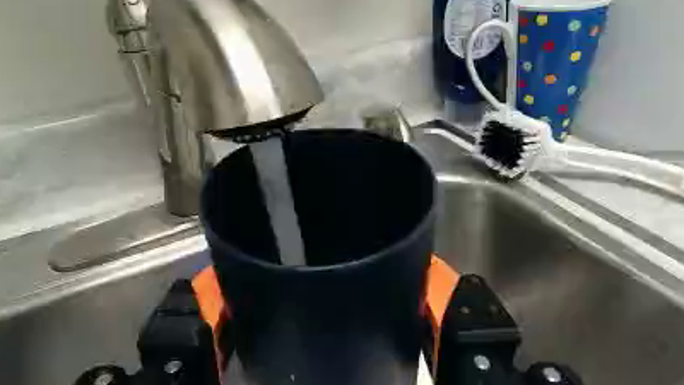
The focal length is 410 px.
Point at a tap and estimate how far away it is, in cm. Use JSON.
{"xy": [214, 67], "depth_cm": 14.4}
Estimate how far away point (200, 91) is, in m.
0.147
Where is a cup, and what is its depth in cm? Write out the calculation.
Pixel: (553, 33)
Endpoints: (476, 30), (588, 68)
Span in pixels = sqrt((588 - 476)^2 + (68 - 30)^2) = 118 px
True span: about 11.2 cm
Distance from the camera = focal length * true span / span in pixels = 410 * 11.2 / 118 = 38.9 cm
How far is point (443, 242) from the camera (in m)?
0.435
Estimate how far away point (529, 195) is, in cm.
37.4
